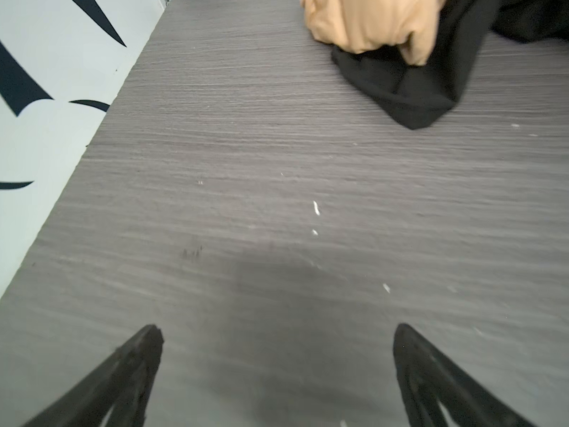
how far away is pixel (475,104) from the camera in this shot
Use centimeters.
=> Approximately 20.1 cm.
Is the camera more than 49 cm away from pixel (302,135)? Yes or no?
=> No.
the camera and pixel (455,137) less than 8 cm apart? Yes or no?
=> No.
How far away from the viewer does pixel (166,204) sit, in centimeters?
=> Approximately 20.2 cm.
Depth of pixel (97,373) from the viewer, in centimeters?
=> Approximately 6.6 cm.
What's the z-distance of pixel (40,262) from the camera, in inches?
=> Approximately 7.8 in.
